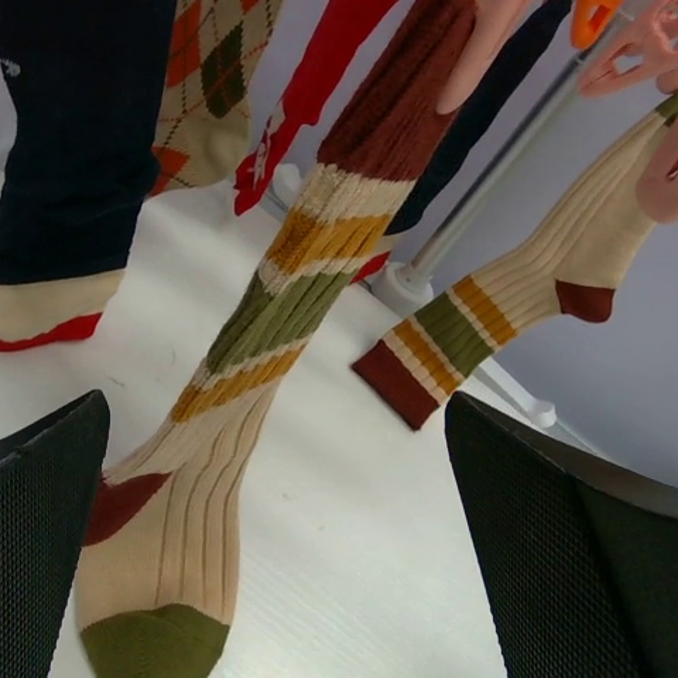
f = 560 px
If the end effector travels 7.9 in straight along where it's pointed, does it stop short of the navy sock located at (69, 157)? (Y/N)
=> N.
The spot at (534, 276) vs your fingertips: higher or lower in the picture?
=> Higher.
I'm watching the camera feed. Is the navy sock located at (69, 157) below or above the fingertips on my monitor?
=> Above.
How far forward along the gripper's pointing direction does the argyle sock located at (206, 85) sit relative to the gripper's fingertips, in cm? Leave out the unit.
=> 24.5
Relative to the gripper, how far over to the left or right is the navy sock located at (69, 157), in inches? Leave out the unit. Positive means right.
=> -3.2
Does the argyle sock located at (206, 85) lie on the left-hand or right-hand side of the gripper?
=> left
